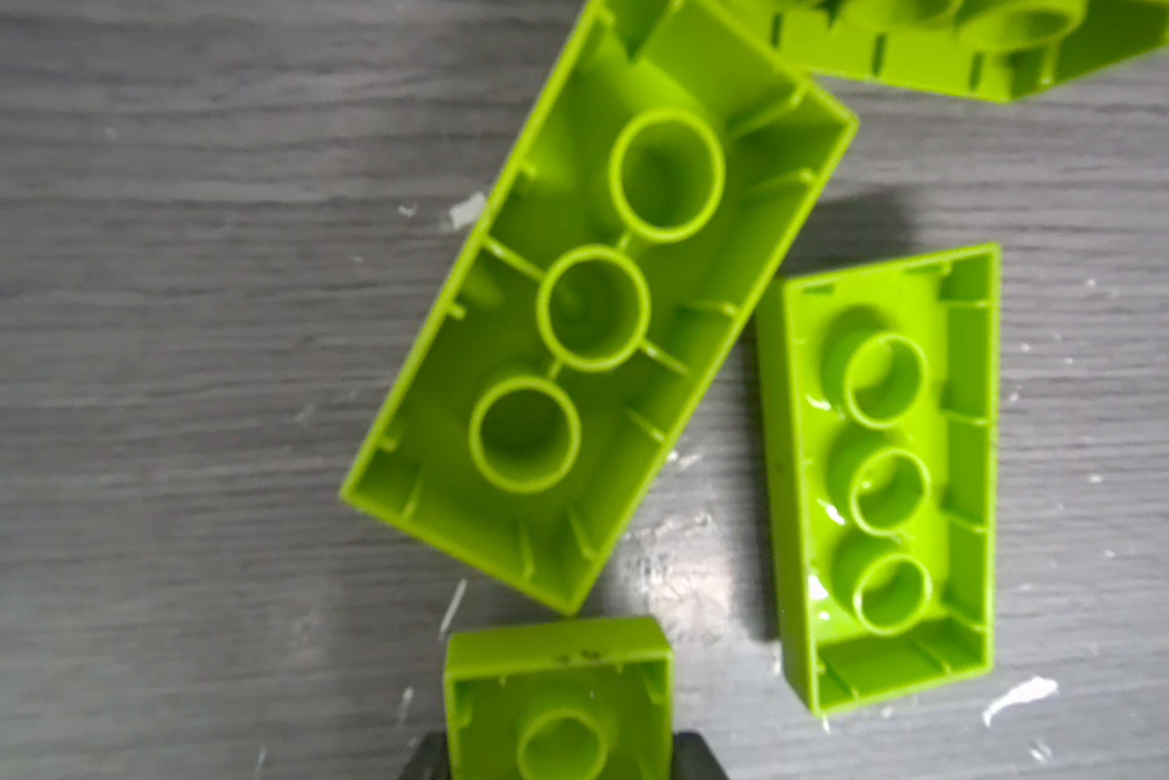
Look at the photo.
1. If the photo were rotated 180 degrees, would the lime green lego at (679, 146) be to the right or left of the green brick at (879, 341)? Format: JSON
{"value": "right"}
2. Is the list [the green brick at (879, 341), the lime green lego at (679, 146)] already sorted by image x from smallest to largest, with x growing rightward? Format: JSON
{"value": "no"}
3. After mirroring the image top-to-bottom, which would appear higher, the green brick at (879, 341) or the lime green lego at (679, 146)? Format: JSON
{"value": "the green brick"}
